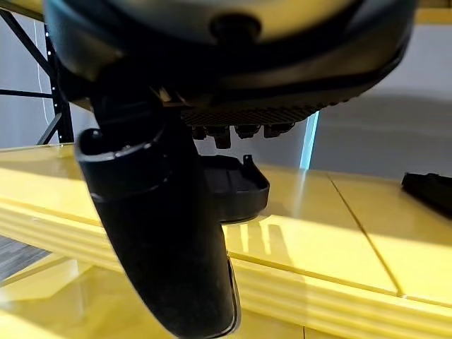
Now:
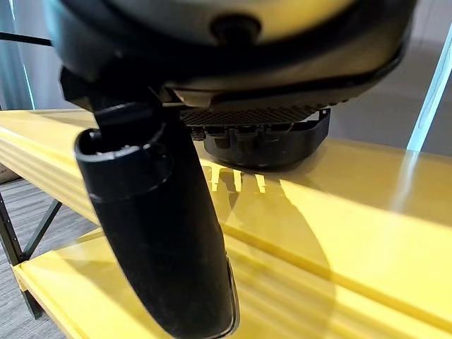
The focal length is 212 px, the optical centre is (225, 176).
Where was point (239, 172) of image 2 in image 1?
hidden
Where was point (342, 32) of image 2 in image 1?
on the gripper
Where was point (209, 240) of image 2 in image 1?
on the gripper
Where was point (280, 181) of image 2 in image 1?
hidden
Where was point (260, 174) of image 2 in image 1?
hidden
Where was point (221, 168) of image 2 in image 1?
hidden
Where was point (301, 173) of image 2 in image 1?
hidden
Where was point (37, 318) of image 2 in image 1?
out of view
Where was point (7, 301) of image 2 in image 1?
out of view
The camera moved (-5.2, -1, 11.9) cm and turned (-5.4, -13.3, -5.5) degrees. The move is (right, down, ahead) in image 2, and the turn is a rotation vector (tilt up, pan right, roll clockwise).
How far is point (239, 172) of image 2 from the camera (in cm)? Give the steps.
Match in image 1: hidden, so can't triangulate
Depth ≈ 18.3 cm
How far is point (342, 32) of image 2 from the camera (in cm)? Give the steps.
Match in image 1: it moves with the camera, so can't triangulate
Depth ≈ 4.3 cm
